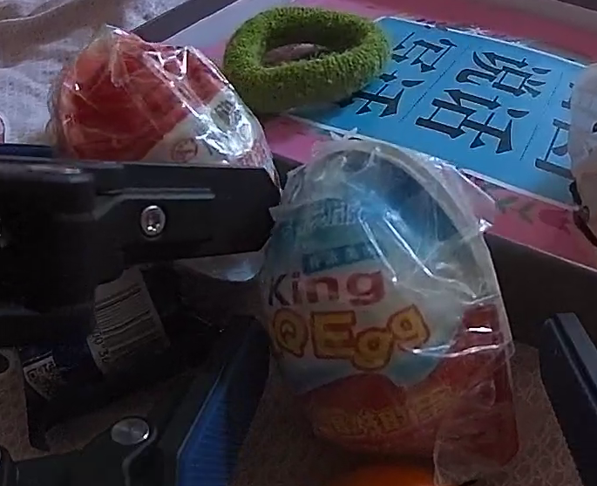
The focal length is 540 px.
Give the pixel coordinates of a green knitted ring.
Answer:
(307, 57)

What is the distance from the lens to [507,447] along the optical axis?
0.353 feet

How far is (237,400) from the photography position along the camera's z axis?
10.2cm

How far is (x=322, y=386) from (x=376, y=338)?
1.6 centimetres

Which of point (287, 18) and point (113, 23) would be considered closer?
point (287, 18)

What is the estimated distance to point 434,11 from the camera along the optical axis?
0.286m

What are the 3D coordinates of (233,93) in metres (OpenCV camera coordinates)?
(-0.017, -0.036, 0.127)

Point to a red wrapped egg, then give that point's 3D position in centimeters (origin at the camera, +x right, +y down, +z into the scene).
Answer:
(151,106), at (-3.5, -3.0, 11.7)

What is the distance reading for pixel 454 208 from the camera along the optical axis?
0.328ft

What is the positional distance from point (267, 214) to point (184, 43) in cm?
17.4

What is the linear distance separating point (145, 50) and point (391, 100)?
126mm

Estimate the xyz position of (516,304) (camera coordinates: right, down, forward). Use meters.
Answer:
(0.057, 0.017, 0.134)

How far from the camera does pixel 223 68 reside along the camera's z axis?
225 mm

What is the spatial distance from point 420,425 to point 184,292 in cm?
7.5

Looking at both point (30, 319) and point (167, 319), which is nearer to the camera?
point (30, 319)

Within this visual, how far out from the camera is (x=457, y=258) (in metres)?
0.098

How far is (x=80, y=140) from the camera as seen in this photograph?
4.71 inches

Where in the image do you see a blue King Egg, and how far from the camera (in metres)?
(387, 289), 0.094 metres

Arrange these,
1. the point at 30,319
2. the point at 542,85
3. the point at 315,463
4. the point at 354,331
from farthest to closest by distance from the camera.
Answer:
the point at 542,85, the point at 315,463, the point at 354,331, the point at 30,319

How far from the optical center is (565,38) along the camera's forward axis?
25.5 centimetres
